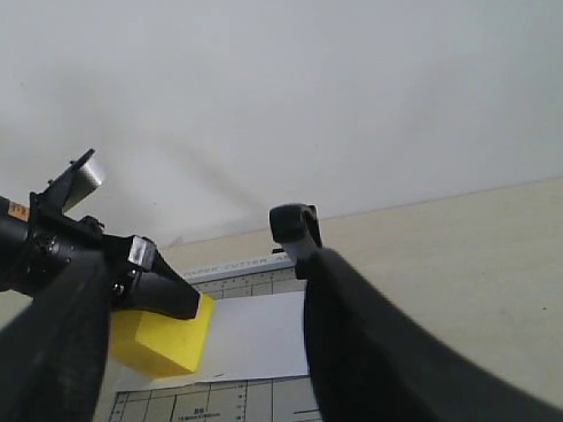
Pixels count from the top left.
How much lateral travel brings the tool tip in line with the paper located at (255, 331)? My estimate is 4.5 cm right.
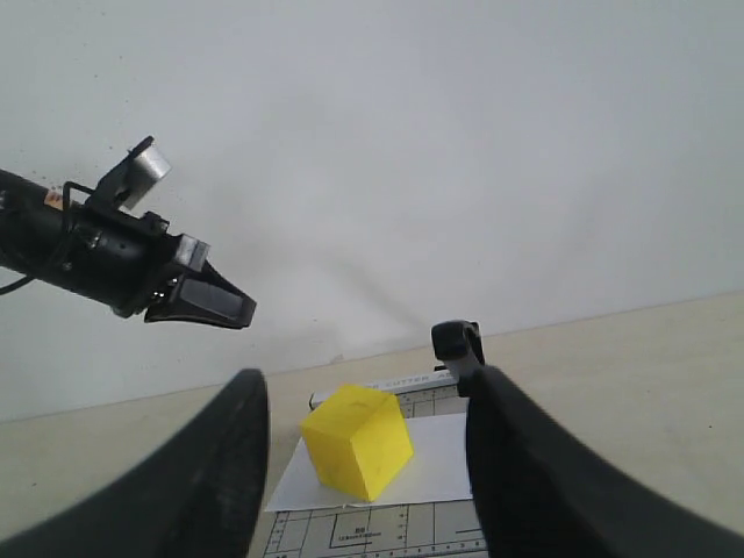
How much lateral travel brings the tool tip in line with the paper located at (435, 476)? My estimate is 5.7 cm right.
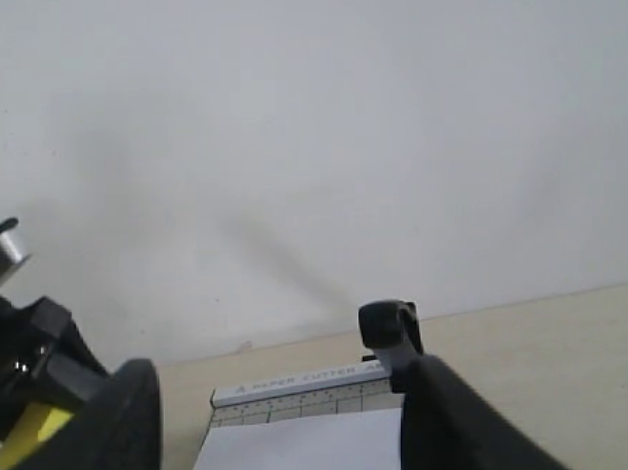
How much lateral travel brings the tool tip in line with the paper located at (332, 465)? My estimate is 3.8 cm right.
